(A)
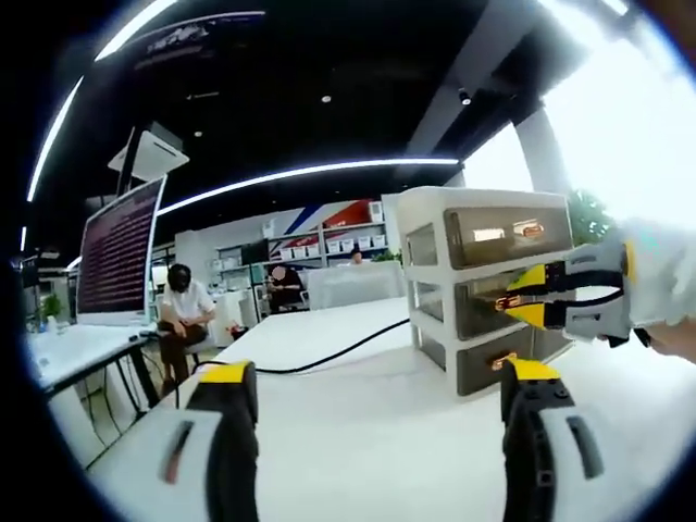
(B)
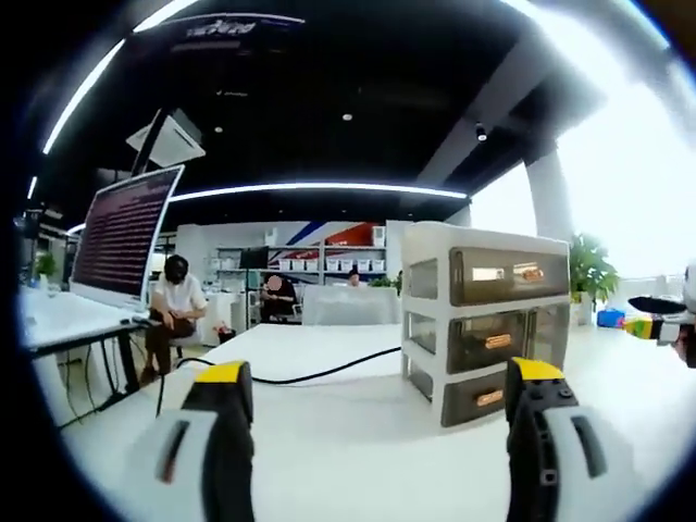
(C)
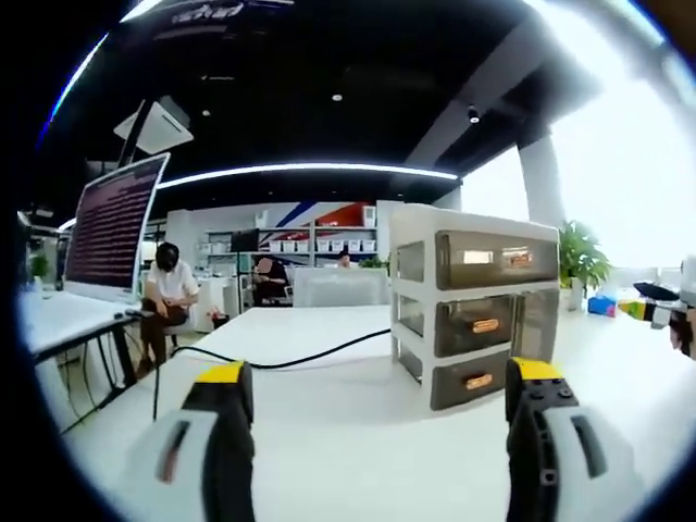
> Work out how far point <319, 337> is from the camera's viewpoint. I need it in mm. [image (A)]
546mm
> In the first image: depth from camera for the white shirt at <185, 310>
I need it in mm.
1475mm
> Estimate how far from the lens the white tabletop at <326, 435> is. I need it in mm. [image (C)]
187mm
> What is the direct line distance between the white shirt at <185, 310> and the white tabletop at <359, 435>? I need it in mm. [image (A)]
2070mm
